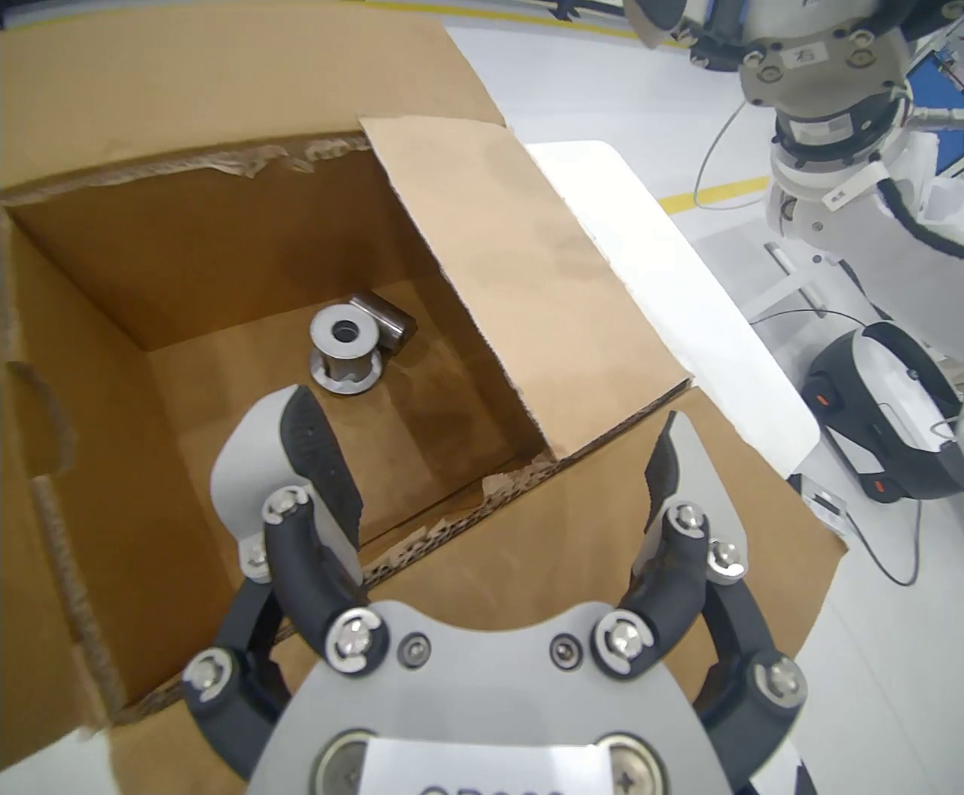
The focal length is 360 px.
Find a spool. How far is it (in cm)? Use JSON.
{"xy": [346, 360], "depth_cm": 26.2}
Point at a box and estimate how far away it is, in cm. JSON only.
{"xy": [205, 175], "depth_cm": 18.2}
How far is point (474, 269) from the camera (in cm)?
19.7
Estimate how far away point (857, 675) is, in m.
1.061
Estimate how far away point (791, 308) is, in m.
1.684
